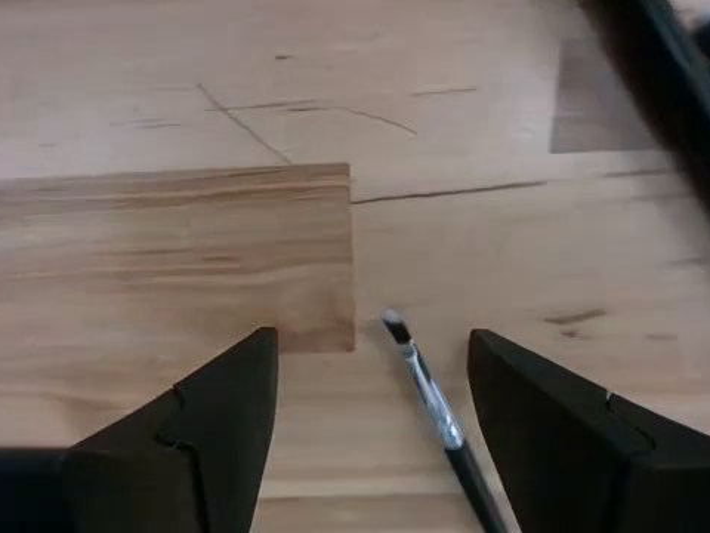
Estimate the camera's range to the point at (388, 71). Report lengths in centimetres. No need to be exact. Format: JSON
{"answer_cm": 10}
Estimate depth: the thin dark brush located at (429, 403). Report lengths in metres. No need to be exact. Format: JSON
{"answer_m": 0.13}
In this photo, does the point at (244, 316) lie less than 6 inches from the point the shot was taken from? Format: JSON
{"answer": true}
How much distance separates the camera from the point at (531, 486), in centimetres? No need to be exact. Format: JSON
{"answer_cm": 8}
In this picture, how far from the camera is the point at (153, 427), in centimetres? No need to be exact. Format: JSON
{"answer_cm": 6}
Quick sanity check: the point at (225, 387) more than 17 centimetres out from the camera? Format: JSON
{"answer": false}
